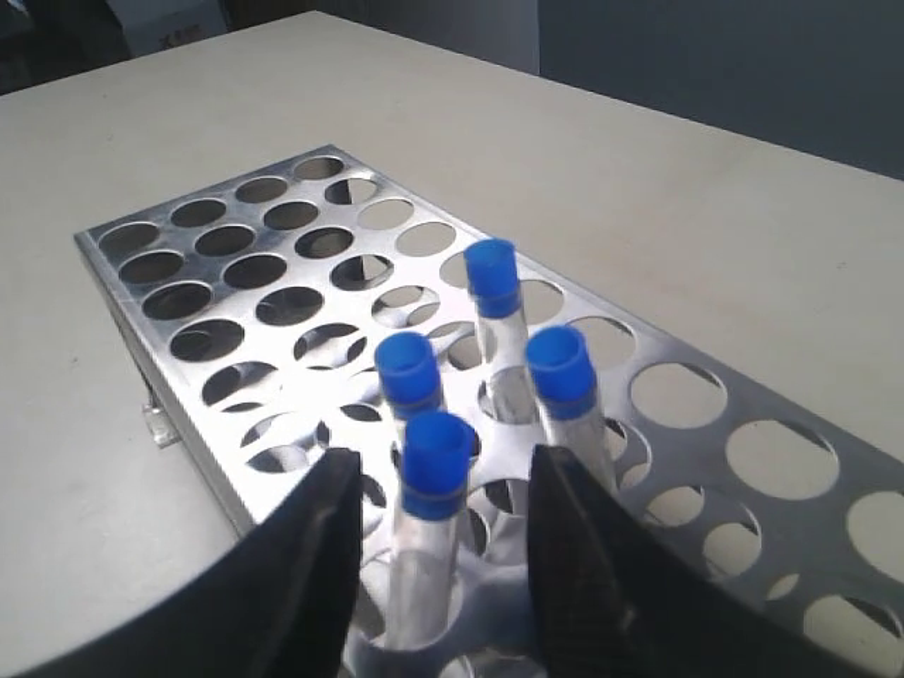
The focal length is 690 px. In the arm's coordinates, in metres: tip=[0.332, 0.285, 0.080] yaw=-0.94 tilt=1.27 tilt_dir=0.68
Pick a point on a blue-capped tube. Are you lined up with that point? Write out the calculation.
Blue-capped tube: pixel (562, 373)
Going straight down, the gripper lands at: (447, 494)
Error right in the image ≈ 0.022 m
Error up in the image ≈ 0.015 m
Image right, in the arm's axes = (cos(yaw), sin(yaw)) = (cos(-0.94), sin(-0.94)) = (0.590, -0.808)
Image up, in the arm's axes = (-sin(yaw), cos(yaw)) = (0.808, 0.590)
Move = error right · image right + error up · image up = 0.022 · (0.590, -0.808) + 0.015 · (0.808, 0.590) = (0.025, -0.009) m
New position = tip + move = (0.332, 0.285) + (0.025, -0.009) = (0.357, 0.276) m
Length of the move = √(0.025² + (-0.009)²) = 0.027 m
Lined up (within 0.02 m)? 0.027 ≥ 0.02, so no
